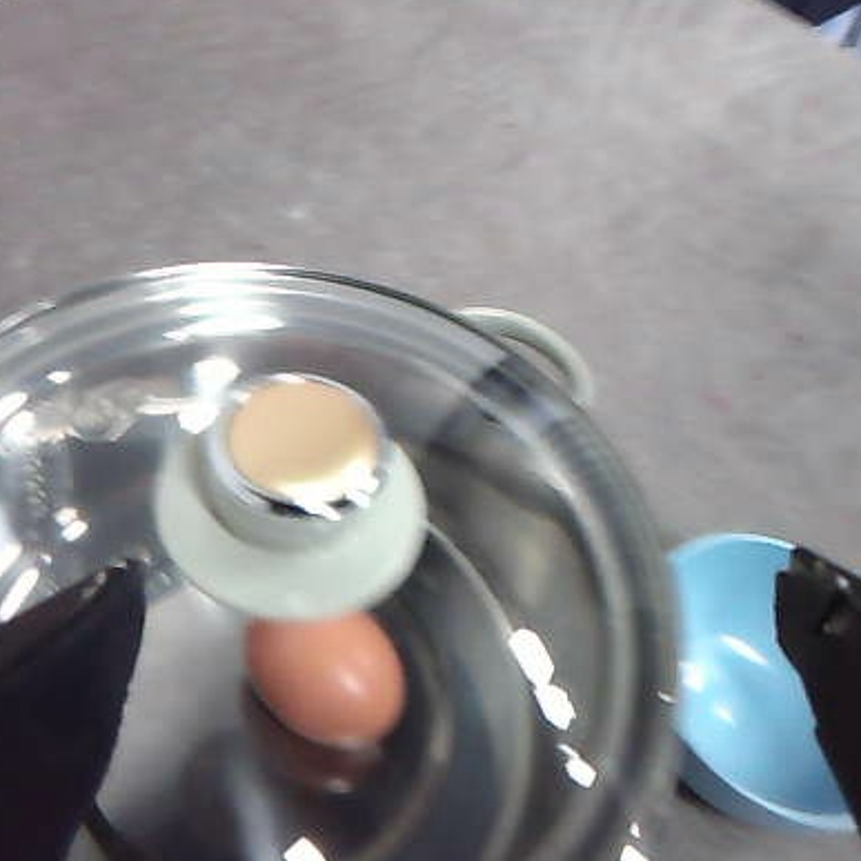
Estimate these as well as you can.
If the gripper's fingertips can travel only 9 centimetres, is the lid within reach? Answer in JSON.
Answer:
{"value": false}
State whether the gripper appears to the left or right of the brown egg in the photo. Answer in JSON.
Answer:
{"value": "right"}
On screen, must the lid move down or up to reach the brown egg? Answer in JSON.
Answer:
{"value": "down"}
